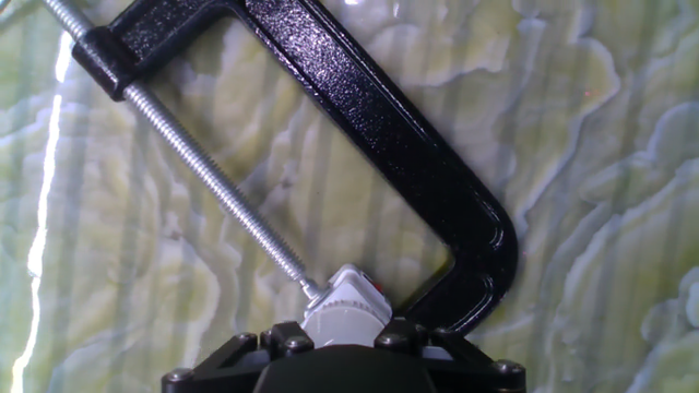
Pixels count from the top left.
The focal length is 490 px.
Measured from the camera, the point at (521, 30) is 315mm away.
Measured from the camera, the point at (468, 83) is 317mm away.
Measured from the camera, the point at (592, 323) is 328mm away.
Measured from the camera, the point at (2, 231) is 322mm away.
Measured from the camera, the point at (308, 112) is 318mm away.
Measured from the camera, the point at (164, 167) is 319mm away.
